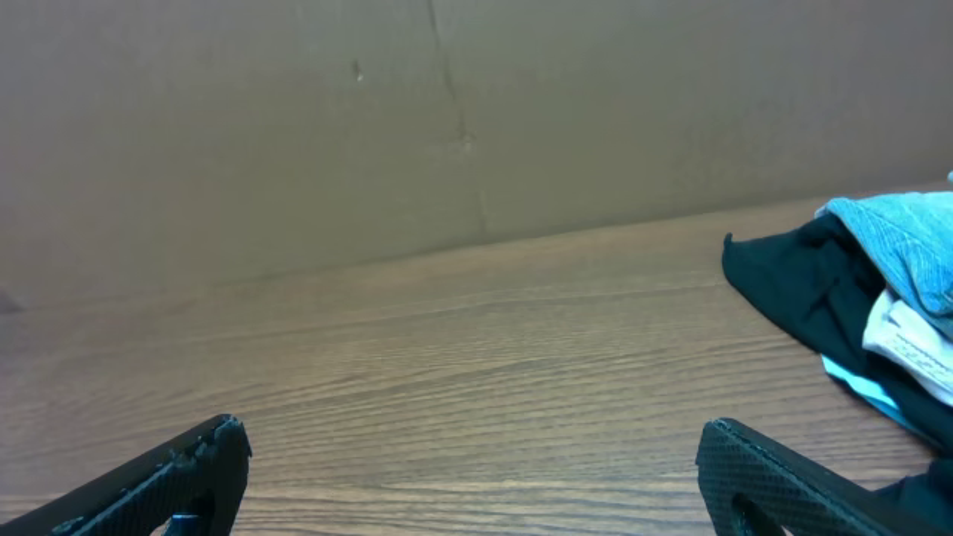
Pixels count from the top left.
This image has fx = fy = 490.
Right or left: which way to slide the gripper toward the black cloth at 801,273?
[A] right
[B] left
A
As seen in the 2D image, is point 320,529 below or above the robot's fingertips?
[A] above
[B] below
B
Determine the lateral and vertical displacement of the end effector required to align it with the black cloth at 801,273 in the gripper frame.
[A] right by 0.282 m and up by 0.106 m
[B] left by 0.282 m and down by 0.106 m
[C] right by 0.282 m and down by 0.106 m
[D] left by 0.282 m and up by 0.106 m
C
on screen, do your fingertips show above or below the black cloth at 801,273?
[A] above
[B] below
B
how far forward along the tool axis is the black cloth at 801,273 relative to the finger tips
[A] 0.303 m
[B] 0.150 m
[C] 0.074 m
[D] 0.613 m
A
